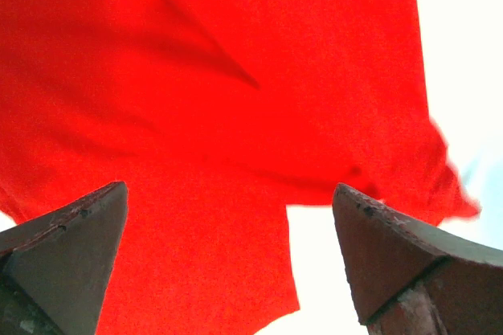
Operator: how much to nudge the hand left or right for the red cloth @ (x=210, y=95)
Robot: 12 mm left.
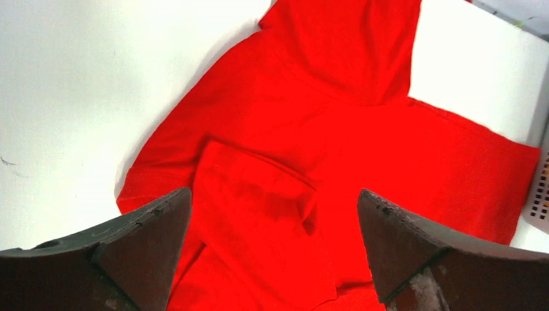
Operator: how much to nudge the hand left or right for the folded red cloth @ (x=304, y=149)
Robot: 30 mm right.
